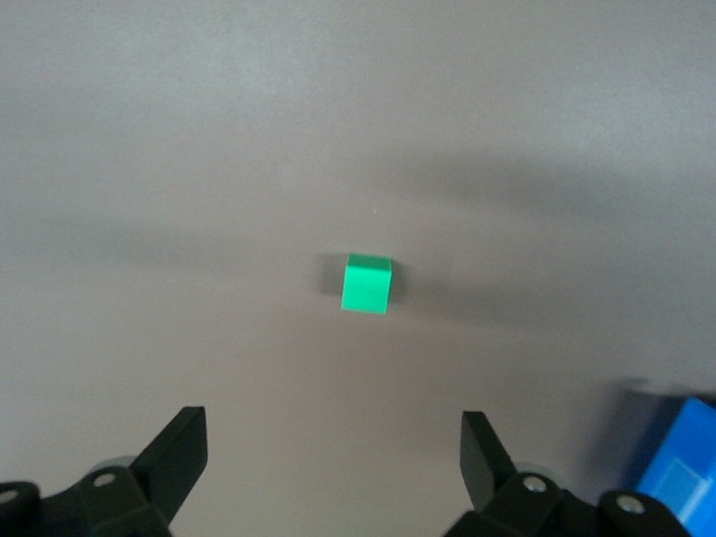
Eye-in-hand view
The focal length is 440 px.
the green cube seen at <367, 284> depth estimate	322 mm.
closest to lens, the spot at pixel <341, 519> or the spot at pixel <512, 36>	The spot at pixel <512, 36>.
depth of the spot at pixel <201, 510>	447 mm.
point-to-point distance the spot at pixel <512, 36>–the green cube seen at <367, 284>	201 mm.
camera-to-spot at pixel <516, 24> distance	295 mm.
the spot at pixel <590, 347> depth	371 mm.
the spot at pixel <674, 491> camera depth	348 mm.
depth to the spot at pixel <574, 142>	320 mm.
